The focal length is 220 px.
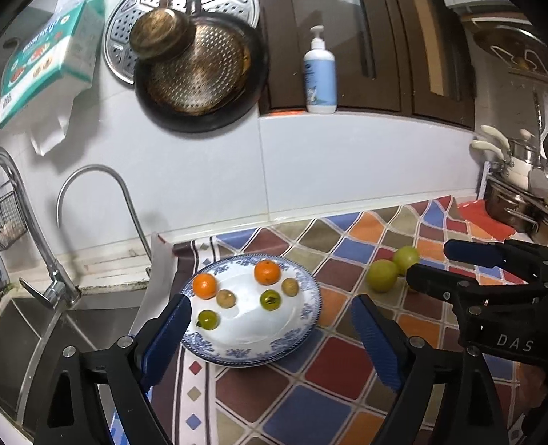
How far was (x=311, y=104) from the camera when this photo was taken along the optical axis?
38.5 centimetres

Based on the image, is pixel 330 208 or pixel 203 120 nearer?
pixel 203 120

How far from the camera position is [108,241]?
15.78 inches

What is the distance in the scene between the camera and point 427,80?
418 mm

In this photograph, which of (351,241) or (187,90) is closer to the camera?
(187,90)

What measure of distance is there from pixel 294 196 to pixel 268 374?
1.062 ft

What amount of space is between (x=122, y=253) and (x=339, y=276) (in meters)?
0.448

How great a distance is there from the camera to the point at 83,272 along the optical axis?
0.397 m

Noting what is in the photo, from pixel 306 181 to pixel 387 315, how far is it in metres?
0.284

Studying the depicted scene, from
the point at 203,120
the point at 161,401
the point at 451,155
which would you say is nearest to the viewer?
the point at 161,401

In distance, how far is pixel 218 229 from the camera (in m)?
0.434

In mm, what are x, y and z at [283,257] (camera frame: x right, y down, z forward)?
(17, 62, 388)

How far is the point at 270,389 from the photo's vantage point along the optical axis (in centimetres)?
19.3

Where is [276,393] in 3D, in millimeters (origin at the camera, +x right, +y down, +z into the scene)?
(3, 182, 187)

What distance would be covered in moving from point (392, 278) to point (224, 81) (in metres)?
0.384

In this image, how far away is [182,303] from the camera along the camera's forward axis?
0.096 meters

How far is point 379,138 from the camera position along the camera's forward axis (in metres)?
0.413

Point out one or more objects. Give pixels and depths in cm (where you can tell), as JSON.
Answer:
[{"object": "steel sink", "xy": [37, 338]}, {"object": "blue-and-white plate", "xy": [252, 347], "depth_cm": 23.9}]
